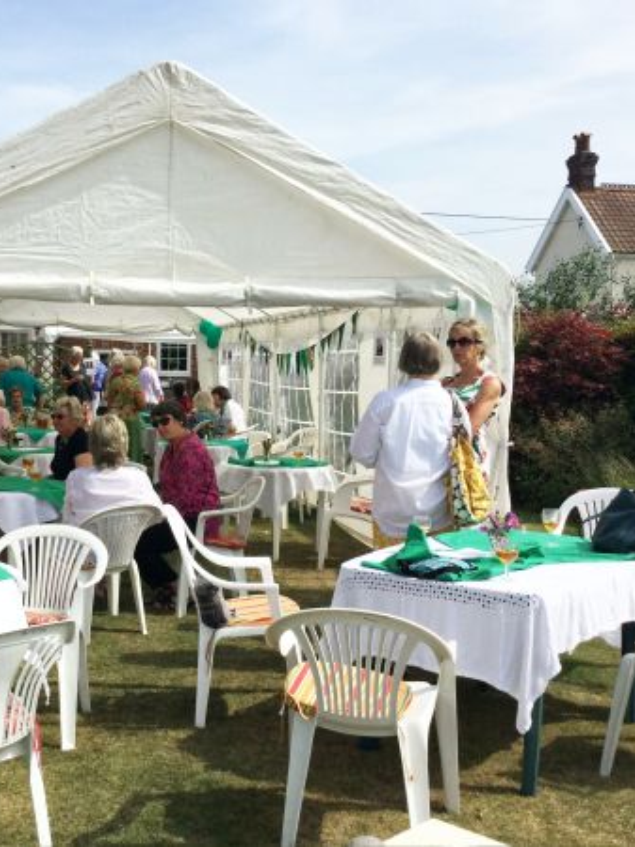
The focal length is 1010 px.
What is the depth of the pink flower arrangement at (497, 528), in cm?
438.7
